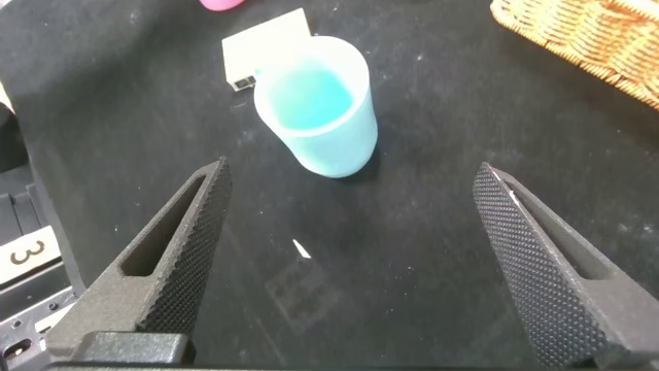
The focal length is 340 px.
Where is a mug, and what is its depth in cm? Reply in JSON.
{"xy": [320, 103], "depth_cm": 27.3}
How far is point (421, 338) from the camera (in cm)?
23.7
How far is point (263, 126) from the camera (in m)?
0.337
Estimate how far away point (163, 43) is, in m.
0.420
